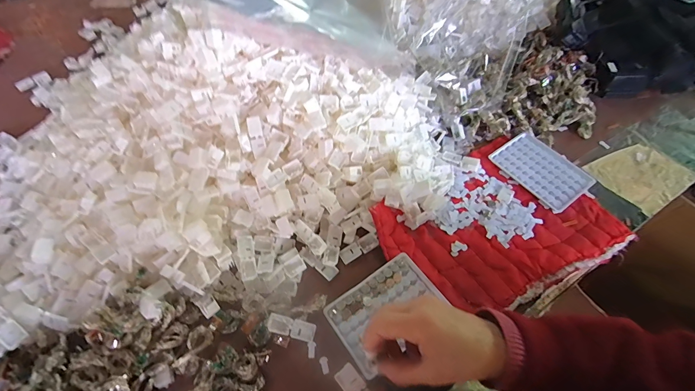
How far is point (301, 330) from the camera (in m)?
0.395
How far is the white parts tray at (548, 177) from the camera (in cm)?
52.4
